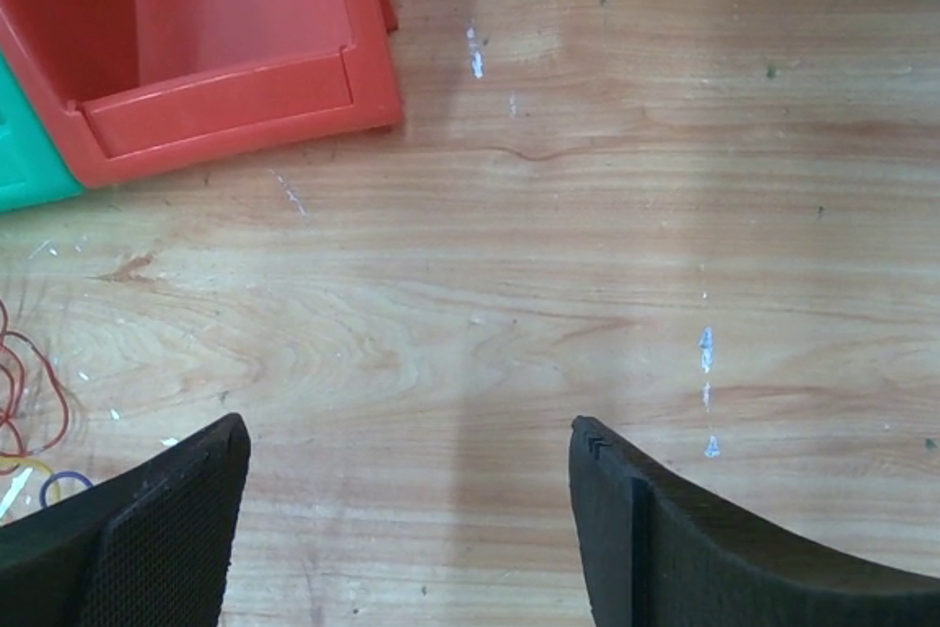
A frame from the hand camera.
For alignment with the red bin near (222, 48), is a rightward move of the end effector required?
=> no
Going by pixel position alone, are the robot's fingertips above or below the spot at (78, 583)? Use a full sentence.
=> The robot's fingertips appear above the spot at (78, 583) in the image.
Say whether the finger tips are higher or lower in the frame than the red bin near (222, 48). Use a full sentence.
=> In the frame, the finger tips appear lower than the red bin near (222, 48).
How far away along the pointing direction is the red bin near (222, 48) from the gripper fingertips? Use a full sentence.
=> Looking down the gripper's axis, the fingertips are behind the red bin near (222, 48) by 0.193m.
